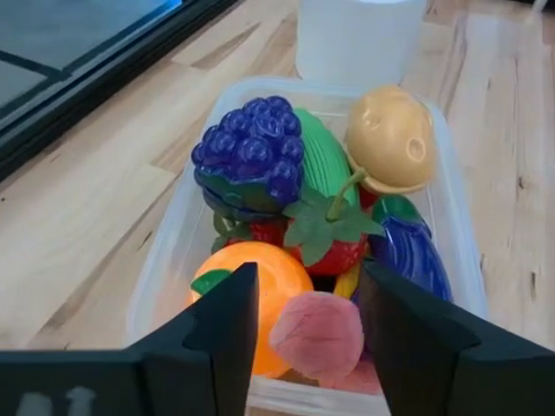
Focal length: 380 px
the spot at pixel (439, 37) or the strawberry near (325, 236) nearer to camera
The strawberry near (325, 236)
Need depth of the spot at pixel (318, 54) from the camera. (Unit: mm)
290 millimeters
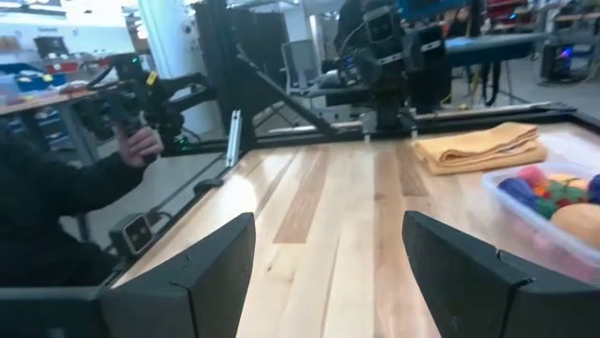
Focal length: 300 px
the spot at pixel (443, 323) or the spot at pixel (263, 23) nearer to camera
The spot at pixel (443, 323)
Need depth of the spot at pixel (275, 91) from the camera. (Unit: mm)
747 millimeters
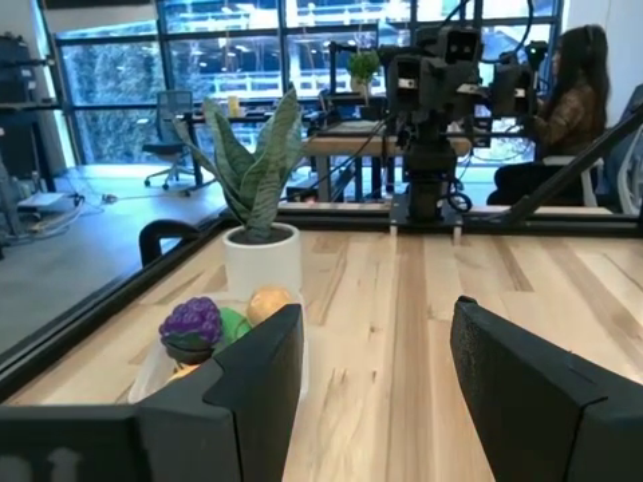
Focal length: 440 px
the tub near (149, 372) or the spot at pixel (600, 442) nearer to camera
The spot at pixel (600, 442)
Need depth of the spot at pixel (40, 316) from the camera. (Unit: mm)
2219 millimeters
